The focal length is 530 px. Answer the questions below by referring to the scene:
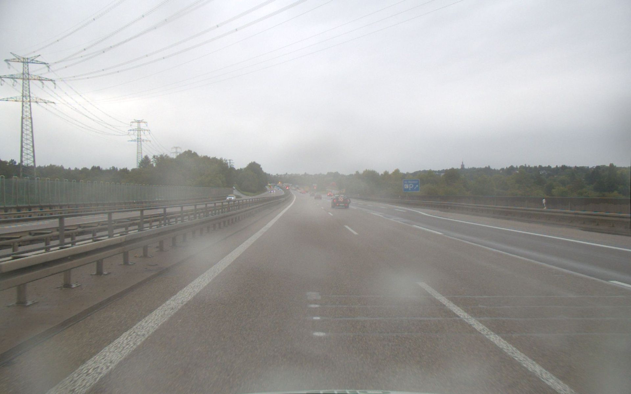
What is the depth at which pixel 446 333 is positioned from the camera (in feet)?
19.8

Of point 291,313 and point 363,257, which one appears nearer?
point 291,313

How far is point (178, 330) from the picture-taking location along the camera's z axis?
19.9 feet

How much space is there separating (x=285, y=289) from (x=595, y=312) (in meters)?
4.59

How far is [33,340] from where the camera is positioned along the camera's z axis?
530 cm

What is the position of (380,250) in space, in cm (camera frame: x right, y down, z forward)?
(170, 154, 1512)

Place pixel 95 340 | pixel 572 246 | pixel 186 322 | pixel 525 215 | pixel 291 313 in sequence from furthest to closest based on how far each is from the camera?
pixel 525 215, pixel 572 246, pixel 291 313, pixel 186 322, pixel 95 340

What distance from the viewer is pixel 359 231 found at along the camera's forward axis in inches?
904

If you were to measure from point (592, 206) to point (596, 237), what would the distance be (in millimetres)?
9704

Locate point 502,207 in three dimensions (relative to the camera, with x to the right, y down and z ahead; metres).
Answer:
(13.31, 1.00, 38.90)

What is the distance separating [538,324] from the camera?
6453 mm

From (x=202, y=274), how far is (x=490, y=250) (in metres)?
8.78

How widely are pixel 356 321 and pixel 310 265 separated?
5492 millimetres

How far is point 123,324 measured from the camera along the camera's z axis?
633 centimetres

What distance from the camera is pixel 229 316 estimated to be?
22.2ft

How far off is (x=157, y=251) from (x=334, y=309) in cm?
758

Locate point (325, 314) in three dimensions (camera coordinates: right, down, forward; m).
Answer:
(0.07, 1.52, 7.00)

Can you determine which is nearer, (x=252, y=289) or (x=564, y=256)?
(x=252, y=289)

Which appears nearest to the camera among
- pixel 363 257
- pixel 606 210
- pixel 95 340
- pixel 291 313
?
pixel 95 340

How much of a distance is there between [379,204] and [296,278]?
69.4 m

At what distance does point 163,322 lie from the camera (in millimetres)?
6440

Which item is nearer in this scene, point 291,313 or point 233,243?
point 291,313

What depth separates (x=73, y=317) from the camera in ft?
20.7
